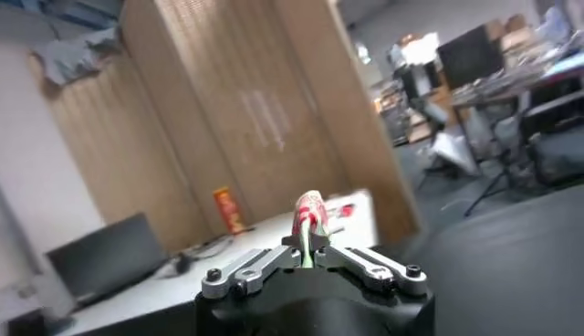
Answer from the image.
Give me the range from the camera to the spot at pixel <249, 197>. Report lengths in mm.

1465mm.

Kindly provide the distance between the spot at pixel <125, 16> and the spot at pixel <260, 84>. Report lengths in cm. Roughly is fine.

88cm

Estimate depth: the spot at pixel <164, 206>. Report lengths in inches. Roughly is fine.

Maybe 69in.

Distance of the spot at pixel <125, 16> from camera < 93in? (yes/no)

yes

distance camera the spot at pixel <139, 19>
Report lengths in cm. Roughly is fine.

That's 150cm.

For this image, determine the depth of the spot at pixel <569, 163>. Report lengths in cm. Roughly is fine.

The depth is 235cm.

